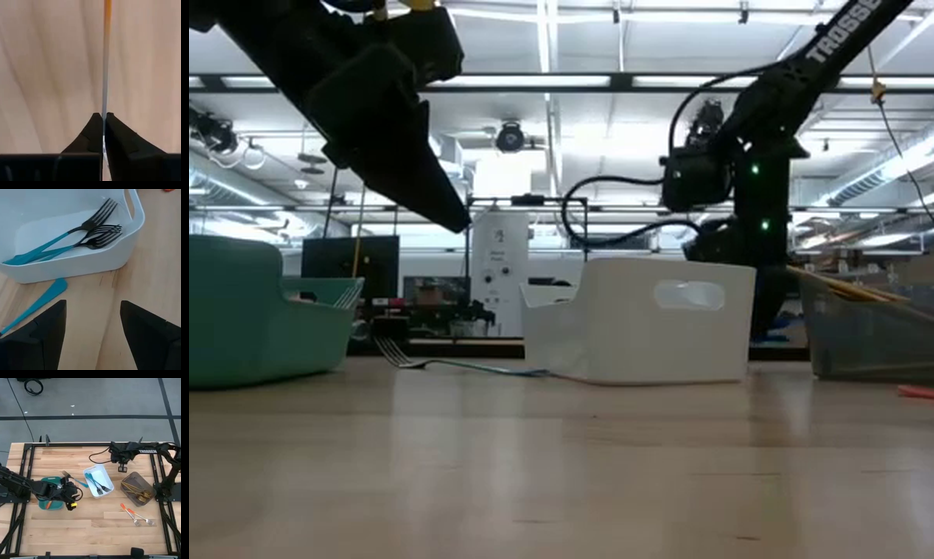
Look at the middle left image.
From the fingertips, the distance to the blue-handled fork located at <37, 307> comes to fourteen centimetres.
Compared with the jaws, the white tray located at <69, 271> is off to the left.
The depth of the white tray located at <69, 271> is twenty-two centimetres.
